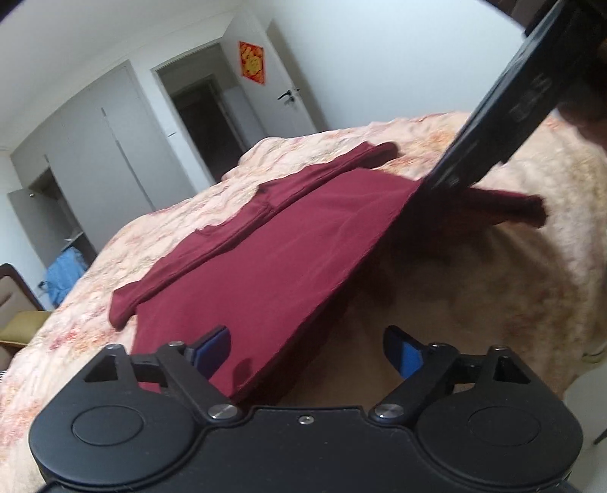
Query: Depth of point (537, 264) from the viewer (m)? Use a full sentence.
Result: Point (537, 264) sits 0.17 meters from the camera.
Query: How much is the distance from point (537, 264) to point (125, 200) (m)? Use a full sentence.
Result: Measured in 3D, the distance from point (537, 264) to point (125, 200) is 3.11 meters.
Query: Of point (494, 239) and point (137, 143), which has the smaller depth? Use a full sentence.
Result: Point (494, 239) and point (137, 143) differ in depth, and the closer of them is point (494, 239).
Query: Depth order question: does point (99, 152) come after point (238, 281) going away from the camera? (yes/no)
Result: Yes.
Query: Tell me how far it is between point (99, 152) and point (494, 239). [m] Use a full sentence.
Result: The segment joining point (99, 152) and point (494, 239) has a length of 3.21 meters.
